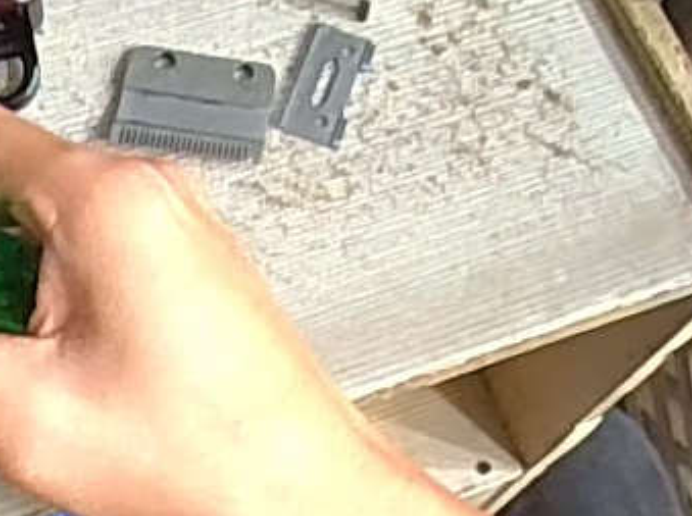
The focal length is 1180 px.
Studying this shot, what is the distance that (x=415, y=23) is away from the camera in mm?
374

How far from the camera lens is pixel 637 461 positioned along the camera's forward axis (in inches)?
29.62

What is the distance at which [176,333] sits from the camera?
0.842 ft

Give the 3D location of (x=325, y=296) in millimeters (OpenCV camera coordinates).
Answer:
(-6, 11, 339)

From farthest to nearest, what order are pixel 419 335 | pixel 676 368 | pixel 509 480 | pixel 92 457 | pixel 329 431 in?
pixel 676 368, pixel 509 480, pixel 419 335, pixel 329 431, pixel 92 457

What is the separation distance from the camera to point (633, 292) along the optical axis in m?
0.346

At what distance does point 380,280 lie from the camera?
0.342 m

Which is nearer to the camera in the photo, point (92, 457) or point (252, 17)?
point (92, 457)

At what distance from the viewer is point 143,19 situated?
367 millimetres

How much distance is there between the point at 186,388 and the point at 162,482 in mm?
21

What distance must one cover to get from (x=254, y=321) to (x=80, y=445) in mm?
49

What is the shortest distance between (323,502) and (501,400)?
0.349 metres

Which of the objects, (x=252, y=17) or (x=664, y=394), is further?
(x=664, y=394)

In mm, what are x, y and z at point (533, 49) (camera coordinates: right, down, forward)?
(59, -66, 374)

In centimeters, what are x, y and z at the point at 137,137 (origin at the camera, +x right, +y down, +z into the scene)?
(-6.2, -3.6, 34.8)

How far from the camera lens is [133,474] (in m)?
0.254

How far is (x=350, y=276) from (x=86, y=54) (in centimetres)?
10.9

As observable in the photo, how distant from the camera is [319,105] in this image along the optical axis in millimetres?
360

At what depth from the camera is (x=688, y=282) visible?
34.9 centimetres

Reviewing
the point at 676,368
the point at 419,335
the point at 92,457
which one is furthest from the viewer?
the point at 676,368

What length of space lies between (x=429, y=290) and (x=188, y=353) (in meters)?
0.104

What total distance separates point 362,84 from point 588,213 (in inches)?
3.10

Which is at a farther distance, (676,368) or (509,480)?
(676,368)
